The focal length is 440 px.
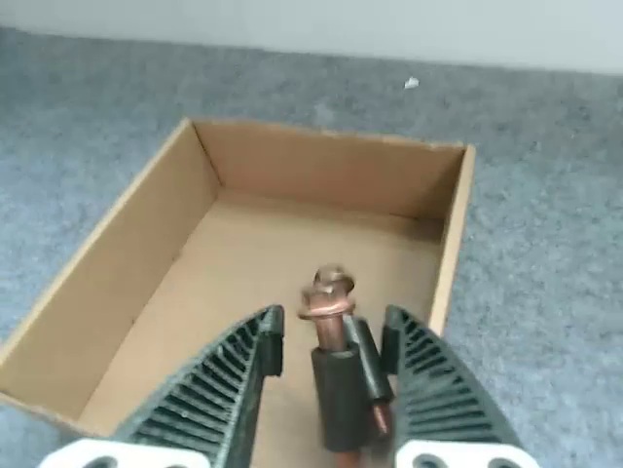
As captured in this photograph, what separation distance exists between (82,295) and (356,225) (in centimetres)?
13.6

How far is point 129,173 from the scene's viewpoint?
1.009ft

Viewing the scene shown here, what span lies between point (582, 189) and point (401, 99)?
133 mm

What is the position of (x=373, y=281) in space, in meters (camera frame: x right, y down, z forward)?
(0.025, 0.023, 0.217)

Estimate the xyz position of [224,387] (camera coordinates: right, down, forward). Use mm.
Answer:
(-21, 32, 93)

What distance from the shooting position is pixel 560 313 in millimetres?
194

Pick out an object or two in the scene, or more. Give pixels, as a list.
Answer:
- sleeved bolt (338, 389)

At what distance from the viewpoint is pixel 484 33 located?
30.8cm

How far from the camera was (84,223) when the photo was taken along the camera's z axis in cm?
28.1

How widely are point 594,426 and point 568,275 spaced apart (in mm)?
68

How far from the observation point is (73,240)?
0.892 ft

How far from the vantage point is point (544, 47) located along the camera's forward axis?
299 mm

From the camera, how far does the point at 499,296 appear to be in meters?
0.203

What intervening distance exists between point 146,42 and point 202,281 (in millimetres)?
316

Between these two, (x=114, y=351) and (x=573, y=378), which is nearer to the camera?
(x=573, y=378)

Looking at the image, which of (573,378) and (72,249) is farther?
(72,249)

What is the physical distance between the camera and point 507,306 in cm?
20.0

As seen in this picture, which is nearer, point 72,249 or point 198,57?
point 72,249
